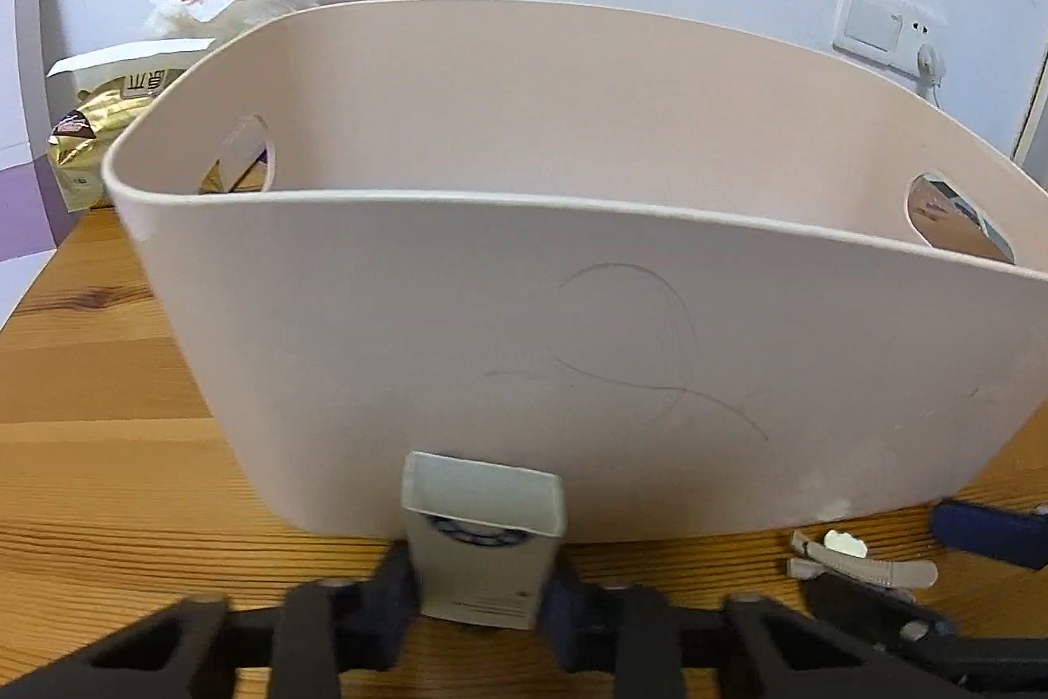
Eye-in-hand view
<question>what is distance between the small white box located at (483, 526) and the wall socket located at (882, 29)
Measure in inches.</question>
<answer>28.0 in</answer>
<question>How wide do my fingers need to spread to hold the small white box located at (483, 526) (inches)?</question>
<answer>1.2 in</answer>
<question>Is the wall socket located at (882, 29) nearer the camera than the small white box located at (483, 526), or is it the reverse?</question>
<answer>The small white box</answer>
